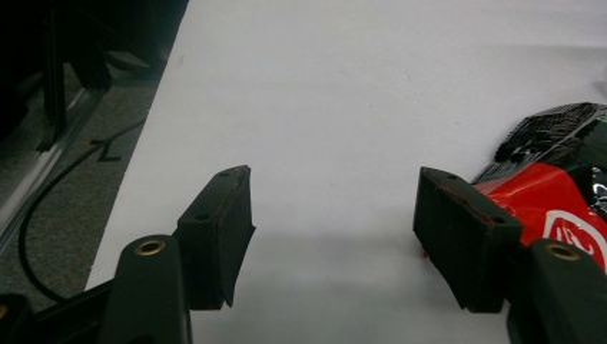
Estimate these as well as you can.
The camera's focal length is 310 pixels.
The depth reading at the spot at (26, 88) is 1048 millimetres.
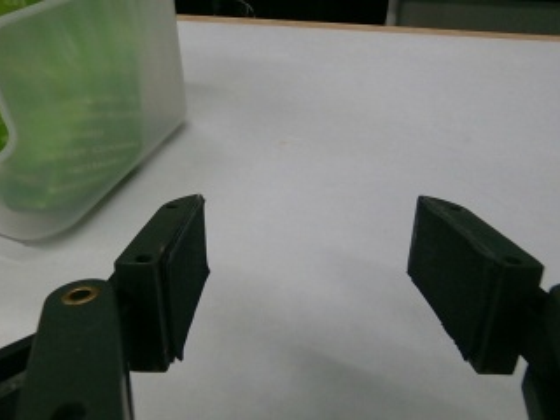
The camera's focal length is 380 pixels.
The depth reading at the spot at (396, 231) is 167 millimetres.
